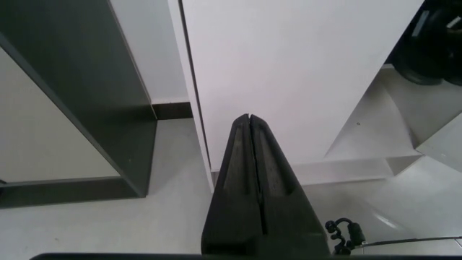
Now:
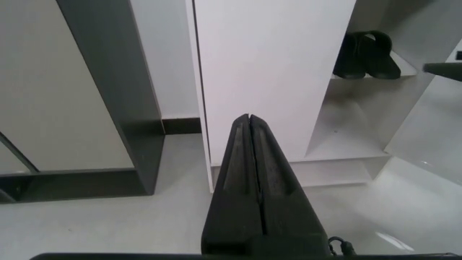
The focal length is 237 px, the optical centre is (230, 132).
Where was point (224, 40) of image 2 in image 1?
[227, 31]
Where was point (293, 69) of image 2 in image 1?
[325, 68]
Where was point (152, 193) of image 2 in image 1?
[146, 194]
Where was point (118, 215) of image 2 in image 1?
[109, 220]
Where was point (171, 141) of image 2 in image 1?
[165, 128]
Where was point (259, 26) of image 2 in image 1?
[283, 10]
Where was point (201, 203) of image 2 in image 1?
[201, 204]
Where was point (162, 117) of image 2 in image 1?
[151, 102]
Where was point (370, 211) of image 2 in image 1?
[389, 211]
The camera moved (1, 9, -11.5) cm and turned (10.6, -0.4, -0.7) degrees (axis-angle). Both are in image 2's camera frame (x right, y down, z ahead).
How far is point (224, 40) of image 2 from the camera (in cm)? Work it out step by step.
In image 1: (227, 31)
Lens distortion: small
Corrected for the turn = (227, 31) rotated by (-10.6, 0.4, 0.7) degrees = (230, 80)
Disparity in y = 80 - 40 = 40 px
Pixels from centre = 80 - 132 = -52 px
Depth = (focal length * move down - pixels from centre * move ahead) / disparity = (237 * 9 - (-52) * (-11.5)) / 40 = (2133 - 598) / 40 = 1535 / 40 = 38.4 cm
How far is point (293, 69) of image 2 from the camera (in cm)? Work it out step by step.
In image 1: (325, 68)
Lens distortion: small
Corrected for the turn = (325, 68) rotated by (-10.6, 0.4, 0.7) degrees = (324, 114)
Disparity in y = 114 - 69 = 45 px
Pixels from centre = 114 - 132 = -18 px
Depth = (focal length * move down - pixels from centre * move ahead) / disparity = (237 * 9 - (-18) * (-11.5)) / 45 = (2133 - 207) / 45 = 1926 / 45 = 42.8 cm
